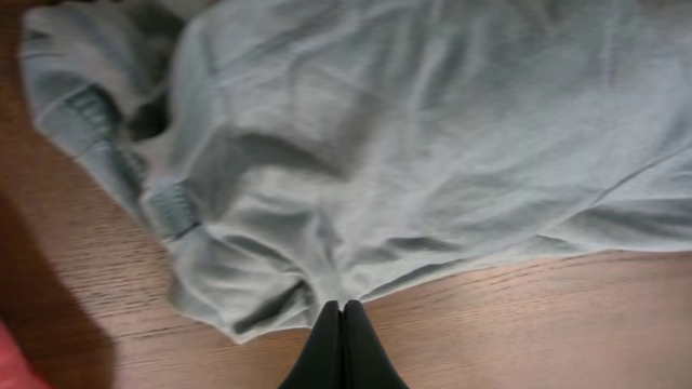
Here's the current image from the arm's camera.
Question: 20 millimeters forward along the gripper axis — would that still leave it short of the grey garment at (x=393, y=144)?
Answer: yes

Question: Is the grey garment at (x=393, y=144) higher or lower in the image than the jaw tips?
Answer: higher

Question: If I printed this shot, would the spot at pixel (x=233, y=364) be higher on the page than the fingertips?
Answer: no

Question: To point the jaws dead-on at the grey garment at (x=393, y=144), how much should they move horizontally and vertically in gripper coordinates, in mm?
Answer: right: 16 millimeters, up: 36 millimeters

